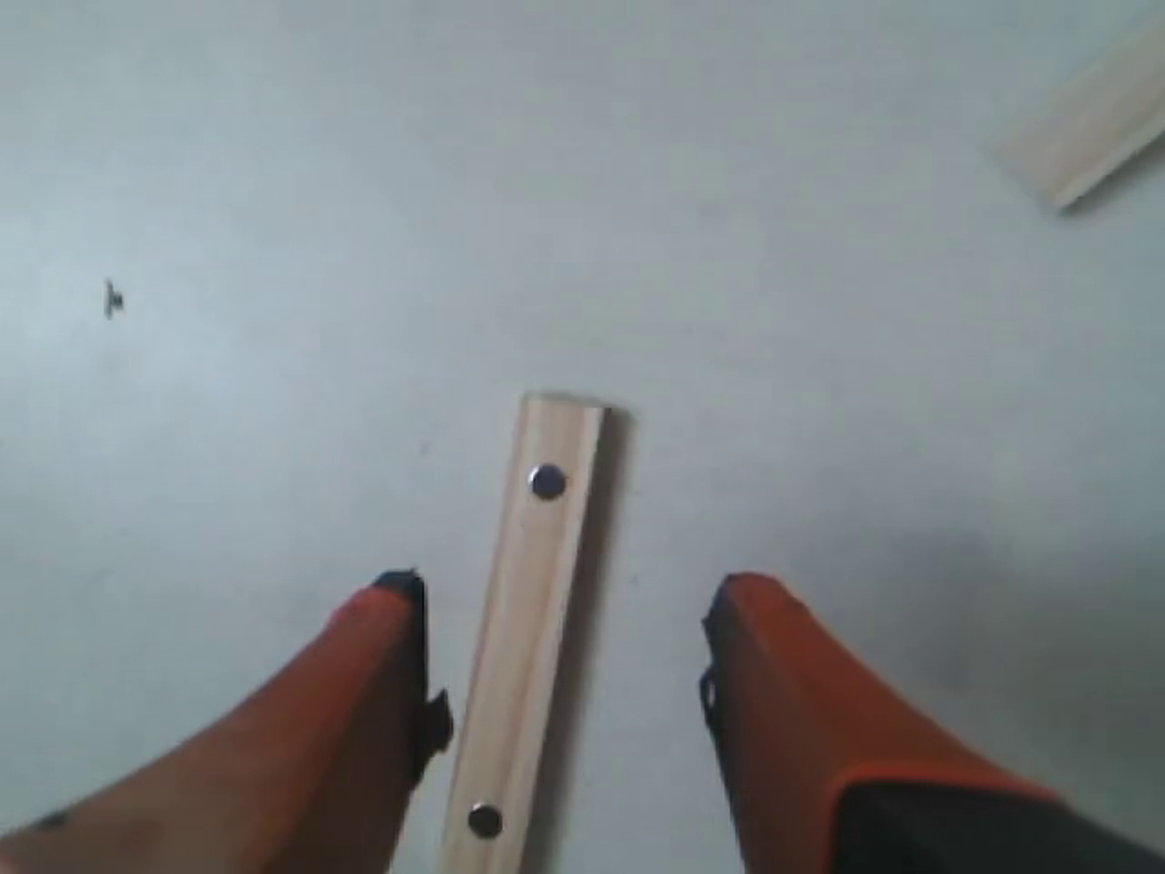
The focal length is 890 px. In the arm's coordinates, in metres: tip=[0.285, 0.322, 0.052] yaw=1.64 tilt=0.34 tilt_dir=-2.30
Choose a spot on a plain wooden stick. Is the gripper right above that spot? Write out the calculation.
Plain wooden stick: pixel (496, 774)
Where the gripper would land: (646, 526)
Error right in the image ≈ -0.028 m
Error up in the image ≈ -0.051 m
Image right, in the arm's axes = (cos(yaw), sin(yaw)) = (cos(1.64), sin(1.64)) = (-0.069, 0.998)
Image up, in the arm's axes = (-sin(yaw), cos(yaw)) = (-0.998, -0.069)
Move = error right · image right + error up · image up = -0.028 · (-0.069, 0.998) + (-0.051) · (-0.998, -0.069) = (0.053, -0.024) m
Goal = tip + move = (0.285, 0.322) + (0.053, -0.024) = (0.338, 0.298) m
Length of the move = √(0.053² + (-0.024)²) = 0.058 m
Lined up (within 0.02 m)? 0.058 ≥ 0.02, so no
